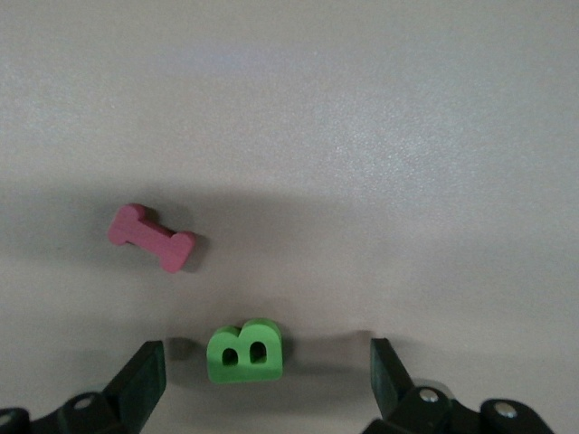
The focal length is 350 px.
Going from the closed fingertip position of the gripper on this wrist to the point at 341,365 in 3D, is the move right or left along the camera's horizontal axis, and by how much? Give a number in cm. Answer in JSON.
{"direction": "right", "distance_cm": 3.3}

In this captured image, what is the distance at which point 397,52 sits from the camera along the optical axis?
0.460ft

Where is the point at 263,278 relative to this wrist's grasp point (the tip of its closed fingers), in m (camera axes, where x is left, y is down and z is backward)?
(0.001, -0.035, 0.016)

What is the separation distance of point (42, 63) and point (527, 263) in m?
0.216

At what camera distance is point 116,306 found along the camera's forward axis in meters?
0.147

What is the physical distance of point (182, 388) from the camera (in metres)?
0.151

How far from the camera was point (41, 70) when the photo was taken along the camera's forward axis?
137 millimetres

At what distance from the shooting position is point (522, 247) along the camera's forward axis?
149 mm

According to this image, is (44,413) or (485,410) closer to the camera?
(485,410)

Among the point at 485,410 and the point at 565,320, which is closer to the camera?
the point at 485,410

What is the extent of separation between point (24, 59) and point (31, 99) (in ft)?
0.050

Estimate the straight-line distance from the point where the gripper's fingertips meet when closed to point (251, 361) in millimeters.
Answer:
22

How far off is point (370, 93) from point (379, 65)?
12mm

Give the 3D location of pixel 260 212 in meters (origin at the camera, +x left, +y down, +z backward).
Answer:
(0.013, -0.002, -0.145)

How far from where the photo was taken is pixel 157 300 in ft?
0.483

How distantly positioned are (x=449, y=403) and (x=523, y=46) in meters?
0.139

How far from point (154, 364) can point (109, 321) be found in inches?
1.14

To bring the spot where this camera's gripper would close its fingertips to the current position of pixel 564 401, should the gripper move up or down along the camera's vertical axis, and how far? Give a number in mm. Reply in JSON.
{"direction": "down", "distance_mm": 23}

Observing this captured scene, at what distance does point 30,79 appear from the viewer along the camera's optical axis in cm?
13.8

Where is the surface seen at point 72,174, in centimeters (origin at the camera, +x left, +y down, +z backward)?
(8.9, -1.8, -14.1)

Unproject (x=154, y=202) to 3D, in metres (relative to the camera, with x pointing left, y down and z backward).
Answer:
(0.056, -0.007, -0.143)

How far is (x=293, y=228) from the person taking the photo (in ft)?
0.478

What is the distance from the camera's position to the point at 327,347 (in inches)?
5.95

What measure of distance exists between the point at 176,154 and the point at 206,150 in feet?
0.040
